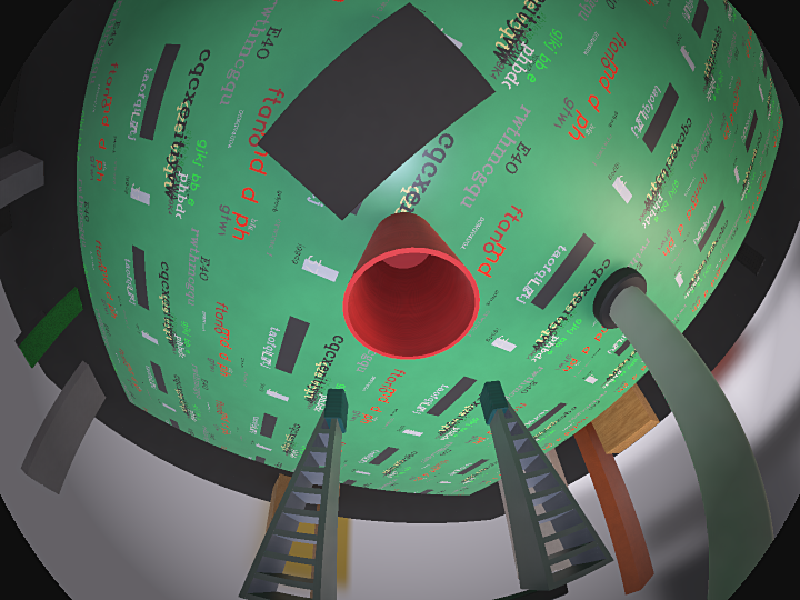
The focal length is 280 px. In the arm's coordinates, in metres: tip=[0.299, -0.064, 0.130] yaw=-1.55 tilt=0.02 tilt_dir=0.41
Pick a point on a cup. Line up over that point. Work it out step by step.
Cup: at (409, 291)
Spot straight below the gripper: (401, 254)
Gap right in the image ≈ 0.005 m
Gap up in the image ≈ -0.019 m
Image right, in the arm's axes = (cos(yaw), sin(yaw)) = (cos(-1.55), sin(-1.55)) = (0.021, -1.000)
Image up, in the arm's axes = (-sin(yaw), cos(yaw)) = (1.000, 0.021)
Move = gap right × image right + gap up × image up = 0.005 × (0.021, -1.000) + (-0.019) × (1.000, 0.021) = (-0.019, -0.005) m
Goal = tip + move = (0.299, -0.064) + (-0.019, -0.005) = (0.280, -0.069) m
Distance to move = √((-0.019)² + (-0.005)²) = 0.01965 m
Already lined up (within 0.02 m)? 0.01965 < 0.02, so yes
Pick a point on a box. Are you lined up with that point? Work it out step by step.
Box: at (375, 109)
Spot straight below the gripper: (401, 254)
Gap right in the image ≈ -0.019 m
Gap up in the image ≈ 0.127 m
Image right, in the arm's axes = (cos(yaw), sin(yaw)) = (cos(-1.55), sin(-1.55)) = (0.021, -1.000)
Image up, in the arm's axes = (-sin(yaw), cos(yaw)) = (1.000, 0.021)
Move = gap right × image right + gap up × image up = -0.019 × (0.021, -1.000) + 0.127 × (1.000, 0.021) = (0.127, 0.022) m
Goal = tip + move = (0.299, -0.064) + (0.127, 0.022) = (0.426, -0.042) m
Distance to move = √(0.127² + 0.022²) = 0.129 m
Lined up (within 0.02 m)? 0.129 ≥ 0.02, so no
